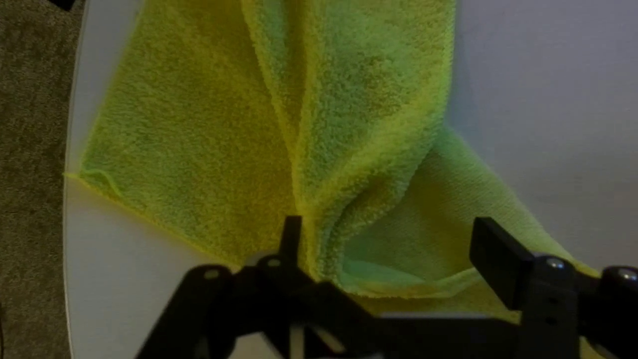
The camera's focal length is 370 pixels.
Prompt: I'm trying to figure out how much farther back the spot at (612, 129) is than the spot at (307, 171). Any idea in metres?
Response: Approximately 0.040m

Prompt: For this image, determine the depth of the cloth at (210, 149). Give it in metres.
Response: Approximately 0.202m

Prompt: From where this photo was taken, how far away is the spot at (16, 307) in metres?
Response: Approximately 1.068m

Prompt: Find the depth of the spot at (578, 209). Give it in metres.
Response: Approximately 0.217m

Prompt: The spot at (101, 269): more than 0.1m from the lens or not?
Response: Yes

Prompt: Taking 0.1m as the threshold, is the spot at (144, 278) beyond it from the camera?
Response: Yes

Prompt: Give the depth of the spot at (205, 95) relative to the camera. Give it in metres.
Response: Approximately 0.195m

